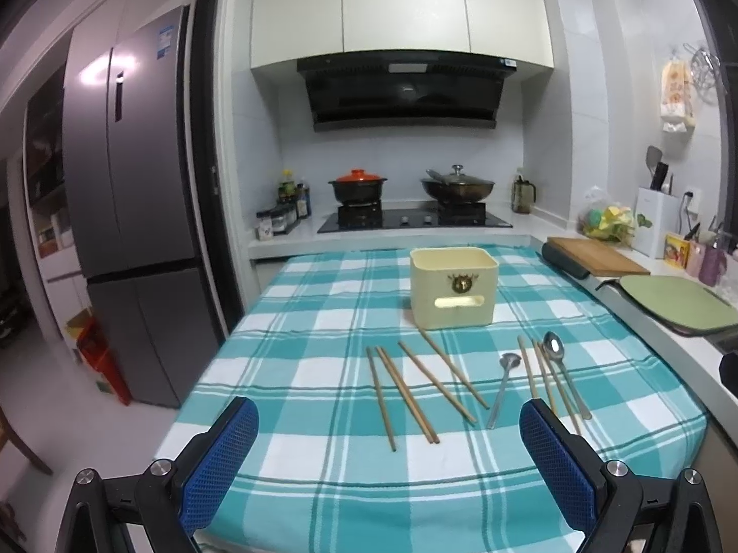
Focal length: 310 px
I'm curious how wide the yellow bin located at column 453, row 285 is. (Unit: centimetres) Approximately 16.3 cm
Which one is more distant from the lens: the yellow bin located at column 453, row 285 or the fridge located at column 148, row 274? The fridge
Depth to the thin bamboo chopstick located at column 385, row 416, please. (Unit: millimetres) Approximately 404 mm
